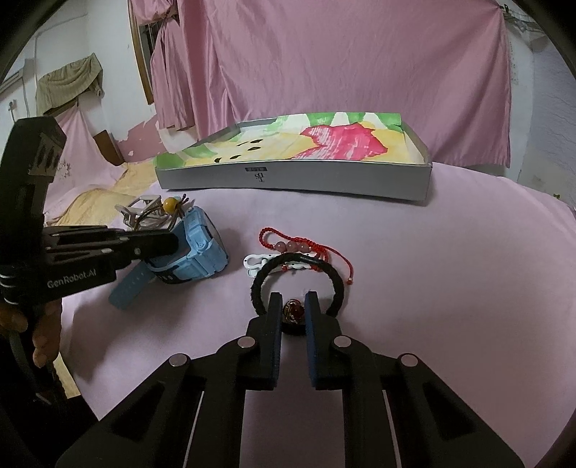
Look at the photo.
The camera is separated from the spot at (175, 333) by 12.8 cm.
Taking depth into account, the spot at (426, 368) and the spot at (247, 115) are 105.3 cm apart.
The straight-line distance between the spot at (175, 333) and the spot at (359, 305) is 12.3 cm.
